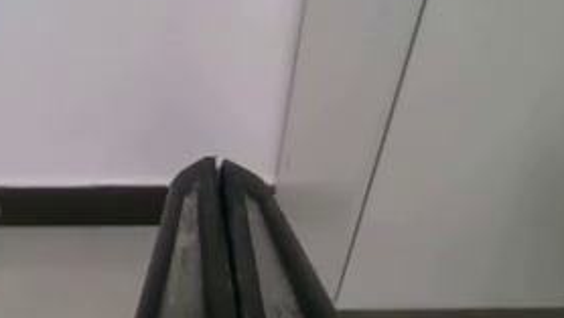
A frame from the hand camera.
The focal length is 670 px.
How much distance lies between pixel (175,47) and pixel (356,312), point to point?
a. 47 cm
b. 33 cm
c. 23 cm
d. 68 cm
b.
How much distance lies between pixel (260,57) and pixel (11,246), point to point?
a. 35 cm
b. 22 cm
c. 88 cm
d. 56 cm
a.
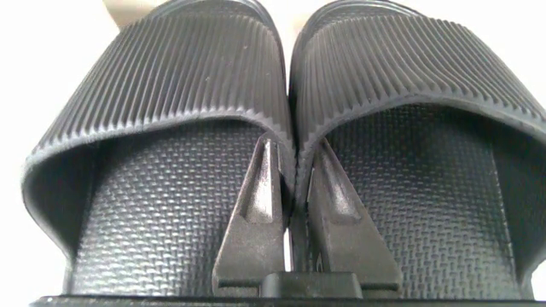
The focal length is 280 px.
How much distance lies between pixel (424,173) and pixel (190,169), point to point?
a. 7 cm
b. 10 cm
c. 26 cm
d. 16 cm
b.
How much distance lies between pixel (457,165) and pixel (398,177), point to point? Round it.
3 cm
